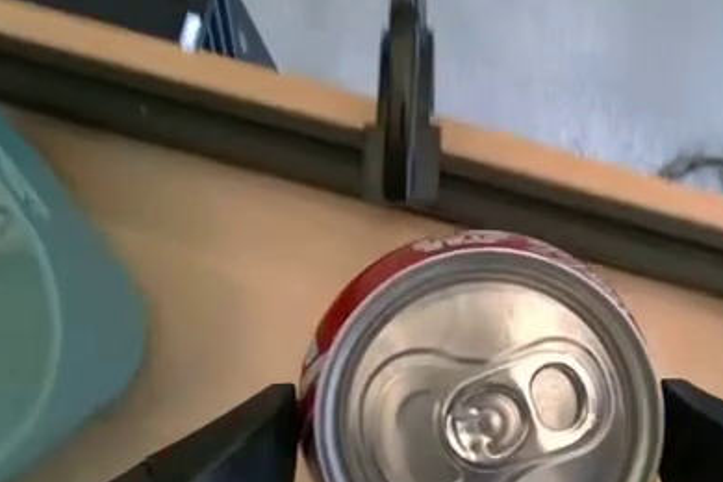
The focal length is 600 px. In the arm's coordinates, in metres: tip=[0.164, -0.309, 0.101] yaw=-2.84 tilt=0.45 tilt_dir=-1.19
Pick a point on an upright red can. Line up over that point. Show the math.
Upright red can: pixel (479, 429)
Going straight down, the gripper lands at: (482, 420)
Offset right in the picture ≈ -0.001 m
Offset up in the picture ≈ -0.001 m
Picture right, in the arm's axes = (cos(yaw), sin(yaw)) = (cos(-2.84), sin(-2.84)) = (-0.955, -0.297)
Picture up, in the arm's axes = (-sin(yaw), cos(yaw)) = (0.297, -0.955)
Move = offset right × picture right + offset up × picture up = -0.001 × (-0.955, -0.297) + (-0.001) × (0.297, -0.955) = (0.001, 0.001) m
Goal = tip + move = (0.164, -0.309) + (0.001, 0.001) = (0.165, -0.308) m
Distance to move = √(0.001² + 0.001²) = 0.001 m
Already lined up (within 0.02 m)? 0.001 < 0.02, so yes
